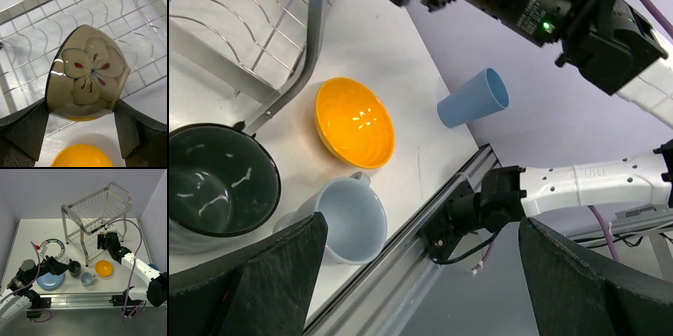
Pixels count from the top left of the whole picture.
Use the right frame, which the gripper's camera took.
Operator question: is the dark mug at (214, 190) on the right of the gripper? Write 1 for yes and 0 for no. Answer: 0
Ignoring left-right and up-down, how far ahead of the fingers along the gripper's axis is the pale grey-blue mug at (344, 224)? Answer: 12.0 centimeters
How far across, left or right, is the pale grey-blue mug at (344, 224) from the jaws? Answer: Left by 9.5 centimeters
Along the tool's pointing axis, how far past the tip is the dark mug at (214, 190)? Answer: 11.2 centimeters
